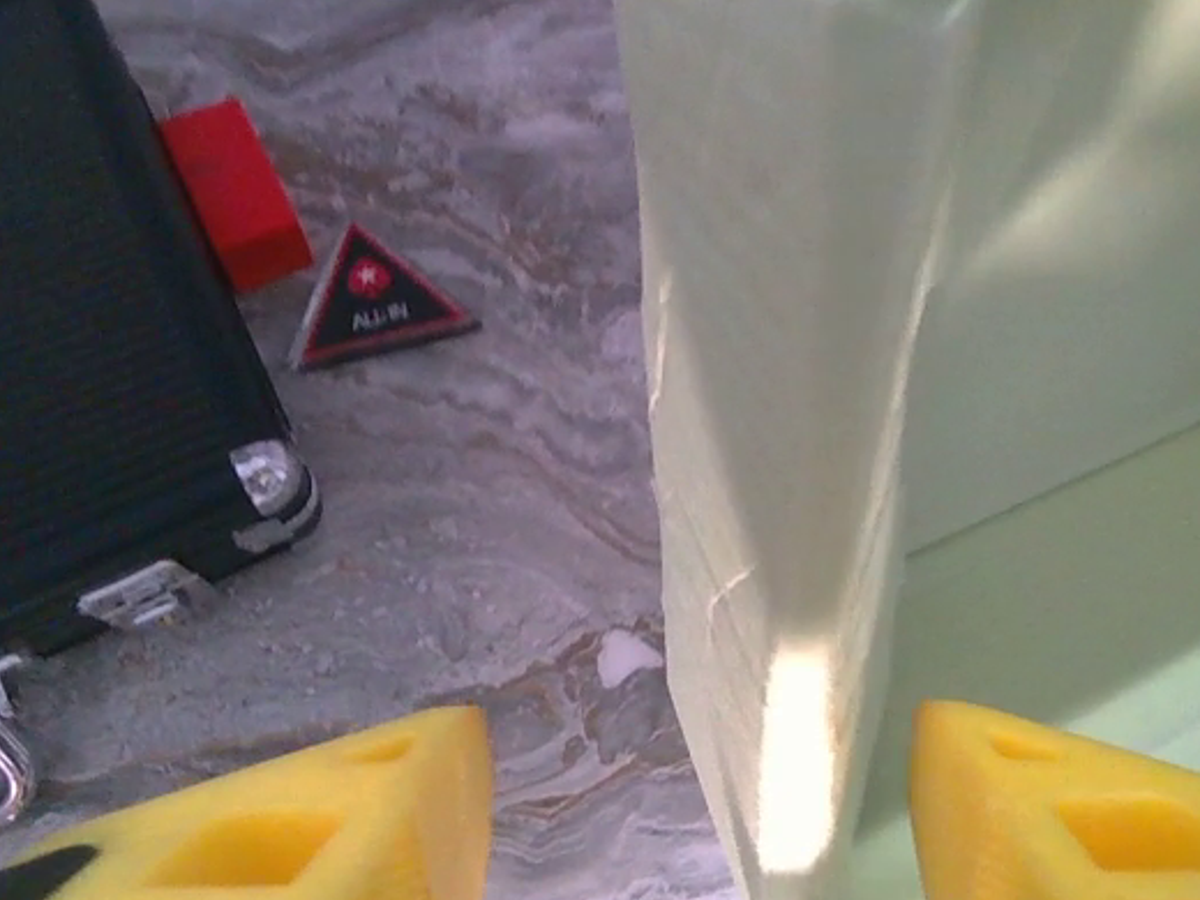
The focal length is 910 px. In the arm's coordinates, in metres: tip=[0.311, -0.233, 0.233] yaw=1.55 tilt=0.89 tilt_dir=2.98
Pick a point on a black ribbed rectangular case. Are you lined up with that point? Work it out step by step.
Black ribbed rectangular case: at (114, 460)
Where the gripper would land if lowered straight down: (578, 808)
Gap right in the image ≈ -0.132 m
Gap up in the image ≈ 0.082 m
Image right, in the arm's axes = (cos(yaw), sin(yaw)) = (cos(1.55), sin(1.55)) = (0.021, 1.000)
Image up, in the arm's axes = (-sin(yaw), cos(yaw)) = (-1.000, 0.021)
Move = gap right × image right + gap up × image up = -0.132 × (0.021, 1.000) + 0.082 × (-1.000, 0.021) = (-0.085, -0.130) m
Goal = tip + move = (0.311, -0.233) + (-0.085, -0.130) = (0.226, -0.363) m
Distance to move = √((-0.085)² + (-0.130)²) = 0.155 m
Lined up (within 0.02 m)? 0.155 ≥ 0.02, so no
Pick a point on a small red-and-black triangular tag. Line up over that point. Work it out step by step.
Small red-and-black triangular tag: at (372, 308)
Where the gripper would land if lowered straight down: (578, 808)
Gap right in the image ≈ -0.084 m
Gap up in the image ≈ 0.167 m
Image right, in the arm's axes = (cos(yaw), sin(yaw)) = (cos(1.55), sin(1.55)) = (0.021, 1.000)
Image up, in the arm's axes = (-sin(yaw), cos(yaw)) = (-1.000, 0.021)
Move = gap right × image right + gap up × image up = -0.084 × (0.021, 1.000) + 0.167 × (-1.000, 0.021) = (-0.169, -0.080) m
Goal = tip + move = (0.311, -0.233) + (-0.169, -0.080) = (0.142, -0.313) m
Distance to move = √((-0.169)² + (-0.080)²) = 0.187 m
Lined up already (within 0.02 m)? 0.187 ≥ 0.02, so no
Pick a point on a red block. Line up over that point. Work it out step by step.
Red block: at (218, 153)
Where the gripper would land if lowered straight down: (578, 808)
Gap right in the image ≈ -0.140 m
Gap up in the image ≈ 0.211 m
Image right, in the arm's axes = (cos(yaw), sin(yaw)) = (cos(1.55), sin(1.55)) = (0.021, 1.000)
Image up, in the arm's axes = (-sin(yaw), cos(yaw)) = (-1.000, 0.021)
Move = gap right × image right + gap up × image up = -0.140 × (0.021, 1.000) + 0.211 × (-1.000, 0.021) = (-0.214, -0.136) m
Goal = tip + move = (0.311, -0.233) + (-0.214, -0.136) = (0.097, -0.369) m
Distance to move = √((-0.214)² + (-0.136)²) = 0.254 m
Lined up already (within 0.02 m)? 0.254 ≥ 0.02, so no
